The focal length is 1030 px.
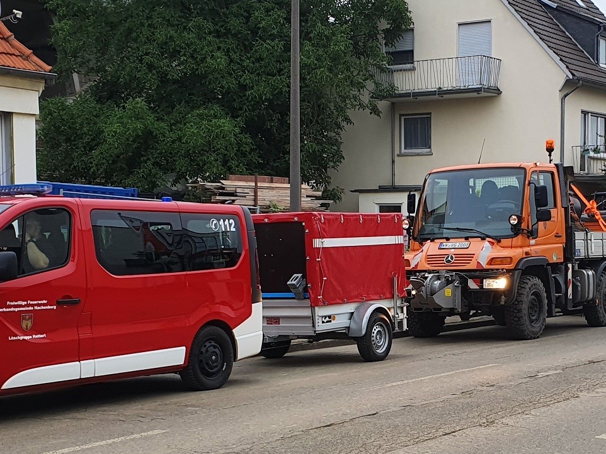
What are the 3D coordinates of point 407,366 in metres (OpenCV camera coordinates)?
(1.35, 1.81, 13.40)

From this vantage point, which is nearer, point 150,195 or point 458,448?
point 458,448

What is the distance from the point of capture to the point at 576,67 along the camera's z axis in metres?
36.5

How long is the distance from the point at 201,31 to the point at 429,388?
2221cm

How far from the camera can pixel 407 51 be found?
38.1 meters

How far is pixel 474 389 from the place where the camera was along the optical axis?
1109cm

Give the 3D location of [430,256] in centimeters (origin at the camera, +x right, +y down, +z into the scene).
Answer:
(202, 47, 1645)

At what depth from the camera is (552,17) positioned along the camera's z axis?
39.3 metres

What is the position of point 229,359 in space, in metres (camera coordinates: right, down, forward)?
(-0.82, 1.50, 11.57)

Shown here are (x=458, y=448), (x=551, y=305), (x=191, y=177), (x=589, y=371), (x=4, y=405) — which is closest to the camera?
(x=458, y=448)

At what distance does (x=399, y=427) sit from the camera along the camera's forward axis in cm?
882

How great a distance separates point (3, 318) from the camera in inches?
349

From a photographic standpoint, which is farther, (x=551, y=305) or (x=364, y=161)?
(x=364, y=161)

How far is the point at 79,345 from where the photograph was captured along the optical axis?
9534mm

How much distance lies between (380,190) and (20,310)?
29.9m

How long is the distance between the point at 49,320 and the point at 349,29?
25.8m

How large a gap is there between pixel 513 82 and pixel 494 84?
25.8 inches

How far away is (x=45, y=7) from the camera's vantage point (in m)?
33.9

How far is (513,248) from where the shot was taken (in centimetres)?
1642

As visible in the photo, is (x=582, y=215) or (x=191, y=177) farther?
(x=191, y=177)

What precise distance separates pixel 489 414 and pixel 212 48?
23364 millimetres

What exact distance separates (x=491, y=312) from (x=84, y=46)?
20.4 m

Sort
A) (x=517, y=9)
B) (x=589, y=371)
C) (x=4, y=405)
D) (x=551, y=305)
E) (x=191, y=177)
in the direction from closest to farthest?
(x=4, y=405)
(x=589, y=371)
(x=551, y=305)
(x=191, y=177)
(x=517, y=9)
